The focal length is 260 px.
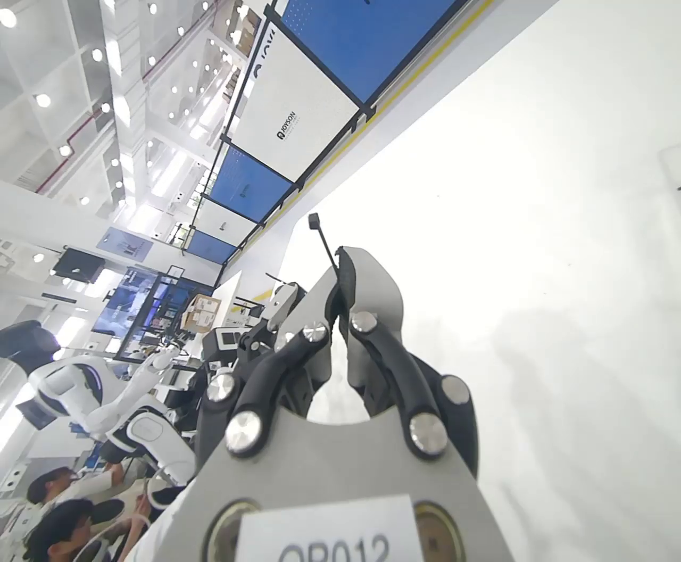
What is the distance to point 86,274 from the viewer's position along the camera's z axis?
3.94 metres

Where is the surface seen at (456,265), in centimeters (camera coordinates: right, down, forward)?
(12.9, -0.4, 27.7)

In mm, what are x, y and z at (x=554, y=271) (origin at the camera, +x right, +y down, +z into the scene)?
(177, 3, 202)

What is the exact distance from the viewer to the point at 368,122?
2132mm

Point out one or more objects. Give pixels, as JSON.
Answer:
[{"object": "zip tie", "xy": [325, 246]}]

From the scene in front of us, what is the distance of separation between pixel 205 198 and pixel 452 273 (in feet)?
13.41

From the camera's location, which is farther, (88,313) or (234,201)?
(88,313)

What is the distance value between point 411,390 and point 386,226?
36.2 centimetres

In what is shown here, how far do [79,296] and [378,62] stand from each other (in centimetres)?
592.7

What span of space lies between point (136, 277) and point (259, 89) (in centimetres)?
384.7

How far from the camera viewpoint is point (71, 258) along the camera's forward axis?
3.80m

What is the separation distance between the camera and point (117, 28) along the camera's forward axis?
3488mm

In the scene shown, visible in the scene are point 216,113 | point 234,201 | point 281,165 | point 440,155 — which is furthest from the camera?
point 216,113

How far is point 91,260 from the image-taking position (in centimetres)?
393.4

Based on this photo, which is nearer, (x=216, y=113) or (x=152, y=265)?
(x=152, y=265)

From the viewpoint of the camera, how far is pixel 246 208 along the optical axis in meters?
3.67

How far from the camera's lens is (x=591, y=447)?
0.15 meters

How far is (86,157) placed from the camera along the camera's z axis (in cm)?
430.6
